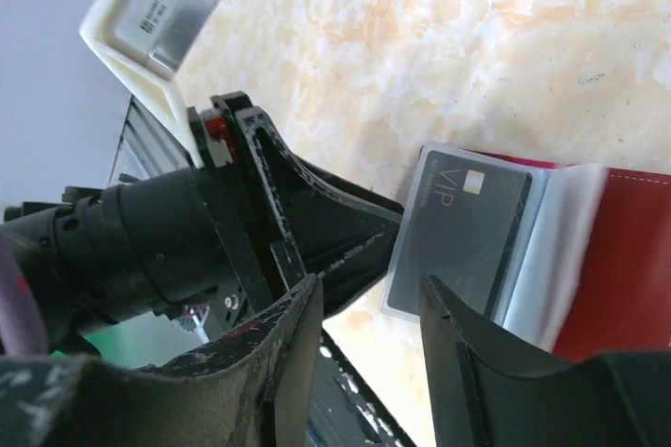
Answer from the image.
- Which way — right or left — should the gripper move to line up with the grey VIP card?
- right
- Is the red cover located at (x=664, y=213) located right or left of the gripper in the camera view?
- right
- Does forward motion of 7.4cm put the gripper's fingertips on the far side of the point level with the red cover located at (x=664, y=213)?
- yes
